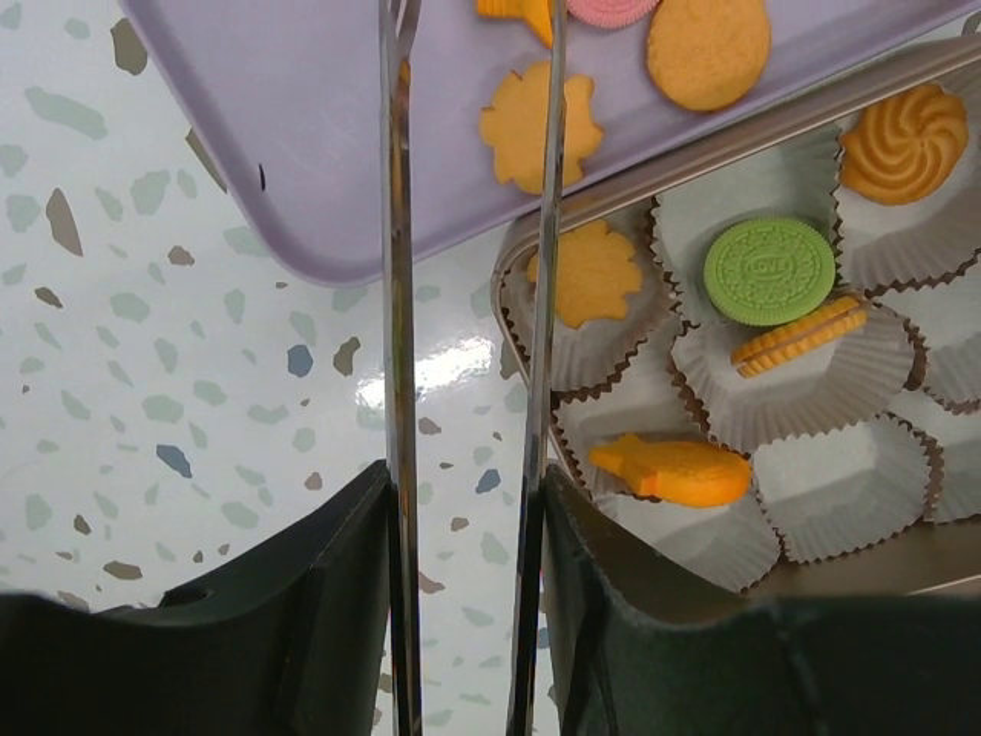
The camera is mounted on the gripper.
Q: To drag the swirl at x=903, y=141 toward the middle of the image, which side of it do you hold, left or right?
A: left
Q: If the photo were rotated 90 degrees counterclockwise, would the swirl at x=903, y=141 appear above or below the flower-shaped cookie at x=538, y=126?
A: above
